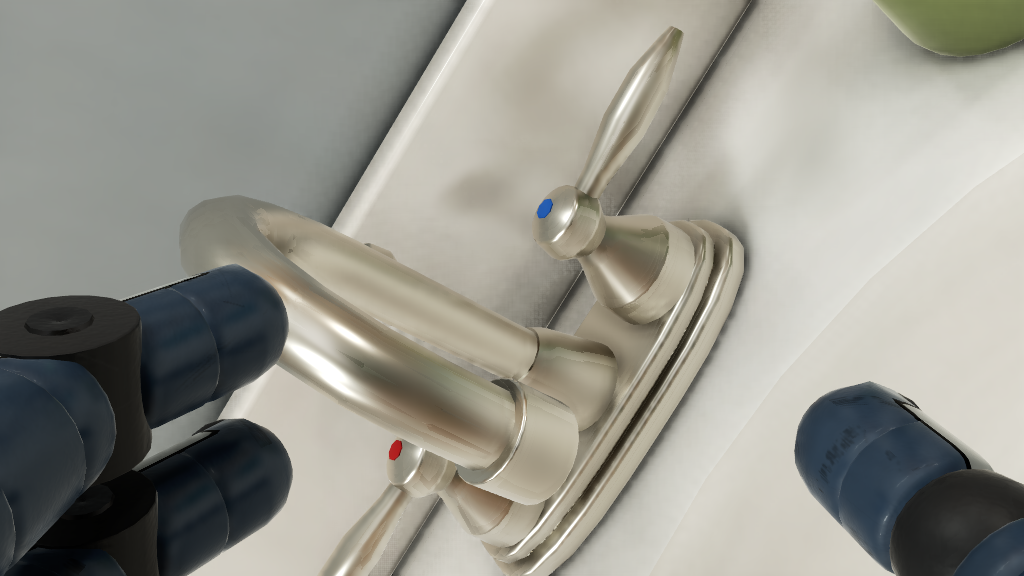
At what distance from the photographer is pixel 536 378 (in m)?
0.337

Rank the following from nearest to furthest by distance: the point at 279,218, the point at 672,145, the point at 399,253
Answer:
the point at 279,218
the point at 399,253
the point at 672,145

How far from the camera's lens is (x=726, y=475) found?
0.329 meters

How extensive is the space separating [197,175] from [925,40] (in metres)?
0.274

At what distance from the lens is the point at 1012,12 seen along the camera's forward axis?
289 mm

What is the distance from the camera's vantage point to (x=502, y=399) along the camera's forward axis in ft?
0.699

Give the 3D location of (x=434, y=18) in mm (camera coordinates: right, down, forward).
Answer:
(-32, -112, 381)

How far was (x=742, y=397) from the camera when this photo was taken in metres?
0.331

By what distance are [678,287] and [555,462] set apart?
0.141m

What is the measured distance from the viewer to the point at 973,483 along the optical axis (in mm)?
101

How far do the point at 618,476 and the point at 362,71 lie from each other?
0.630ft

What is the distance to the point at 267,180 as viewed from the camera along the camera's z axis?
376mm

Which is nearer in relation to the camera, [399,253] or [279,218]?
[279,218]

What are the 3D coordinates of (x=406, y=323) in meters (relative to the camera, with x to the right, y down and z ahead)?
(-0.036, 0.012, 0.311)

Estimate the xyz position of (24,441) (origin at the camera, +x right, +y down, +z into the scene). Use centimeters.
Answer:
(-4.4, 1.4, 8.2)

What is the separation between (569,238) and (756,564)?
138 mm

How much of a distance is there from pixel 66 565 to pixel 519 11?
31.4cm

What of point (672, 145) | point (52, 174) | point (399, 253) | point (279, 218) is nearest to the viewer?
point (279, 218)

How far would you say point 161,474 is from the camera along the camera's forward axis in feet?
0.374

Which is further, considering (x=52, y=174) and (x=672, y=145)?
(x=672, y=145)

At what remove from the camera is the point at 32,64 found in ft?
1.073

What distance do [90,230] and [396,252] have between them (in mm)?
119

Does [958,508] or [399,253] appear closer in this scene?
[958,508]
